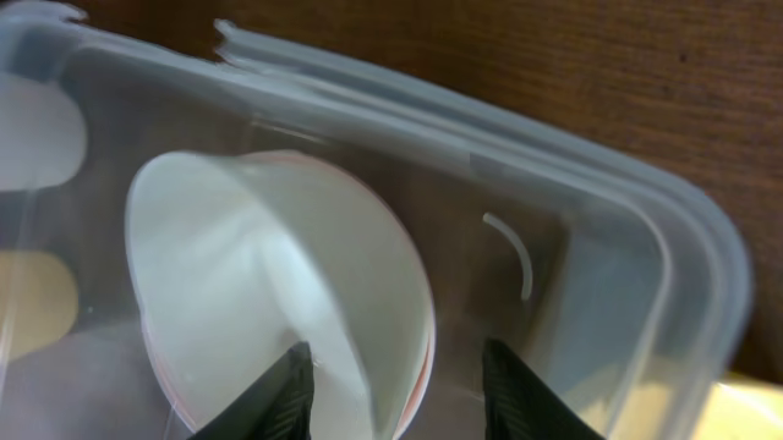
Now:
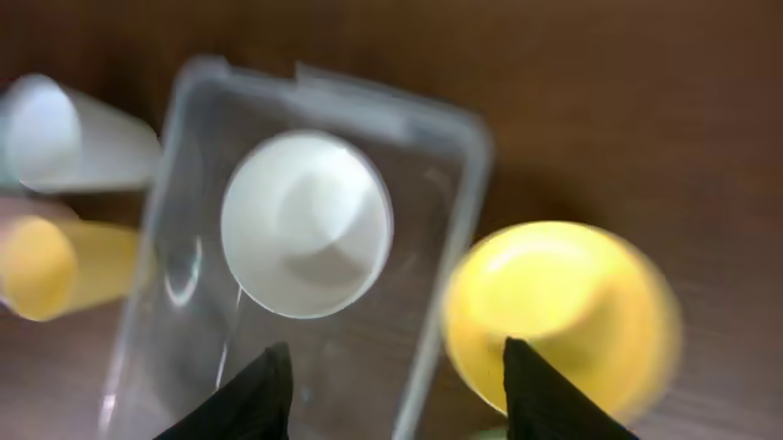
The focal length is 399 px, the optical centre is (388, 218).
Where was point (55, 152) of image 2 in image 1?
out of view
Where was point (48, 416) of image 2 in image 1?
out of view
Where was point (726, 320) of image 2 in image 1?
out of view
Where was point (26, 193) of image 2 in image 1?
out of view
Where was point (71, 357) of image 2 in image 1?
out of view
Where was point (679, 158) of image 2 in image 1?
out of view
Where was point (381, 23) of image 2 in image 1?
out of view
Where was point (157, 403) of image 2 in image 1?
out of view
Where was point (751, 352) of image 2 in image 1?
out of view
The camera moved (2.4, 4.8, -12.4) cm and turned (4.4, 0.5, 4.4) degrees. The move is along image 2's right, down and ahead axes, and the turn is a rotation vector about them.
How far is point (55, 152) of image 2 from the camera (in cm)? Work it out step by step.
Match in image 1: out of view, so can't triangulate
Depth by eye: about 29.3 cm
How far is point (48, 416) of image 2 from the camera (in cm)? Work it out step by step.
Match in image 1: out of view, so can't triangulate
Depth by eye: about 39.4 cm
